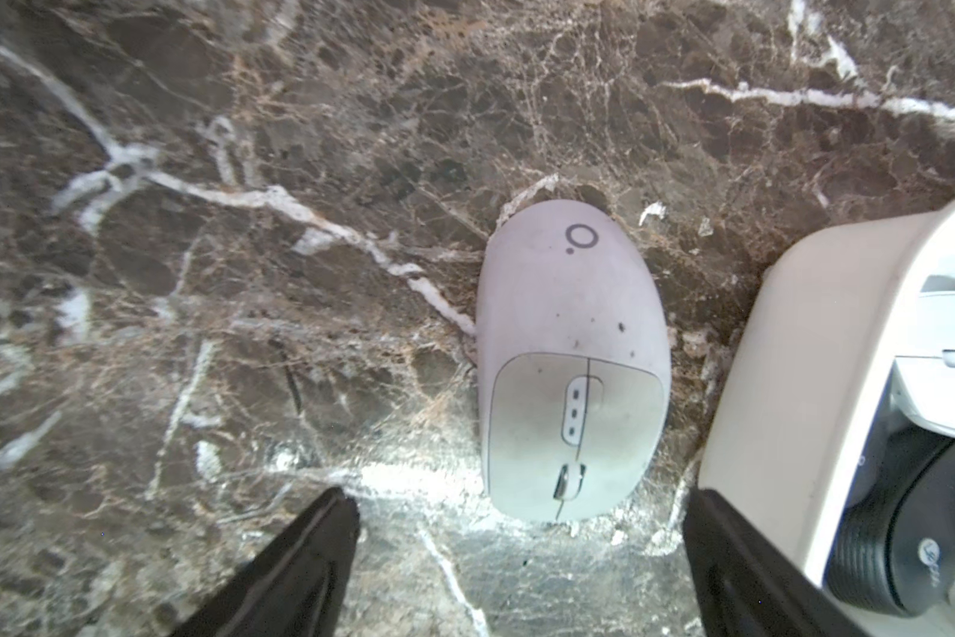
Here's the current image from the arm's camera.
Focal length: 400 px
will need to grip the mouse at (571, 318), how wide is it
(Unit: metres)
0.061 metres
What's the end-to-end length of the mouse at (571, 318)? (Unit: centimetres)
10.6 centimetres
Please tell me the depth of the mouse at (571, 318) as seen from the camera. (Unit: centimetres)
12.1 centimetres
